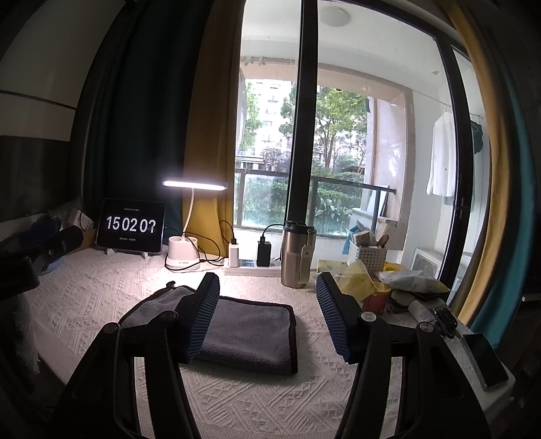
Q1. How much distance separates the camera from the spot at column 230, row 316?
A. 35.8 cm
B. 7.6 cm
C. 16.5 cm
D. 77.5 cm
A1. A. 35.8 cm

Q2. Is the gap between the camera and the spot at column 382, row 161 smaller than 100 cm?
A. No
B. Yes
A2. A. No

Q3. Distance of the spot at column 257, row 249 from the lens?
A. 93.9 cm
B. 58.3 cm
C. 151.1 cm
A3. B. 58.3 cm

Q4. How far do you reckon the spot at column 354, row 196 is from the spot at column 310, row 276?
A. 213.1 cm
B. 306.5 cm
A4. A. 213.1 cm

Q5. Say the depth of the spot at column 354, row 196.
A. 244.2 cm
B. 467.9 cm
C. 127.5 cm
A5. A. 244.2 cm

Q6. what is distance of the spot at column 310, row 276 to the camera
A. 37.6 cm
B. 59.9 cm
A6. B. 59.9 cm

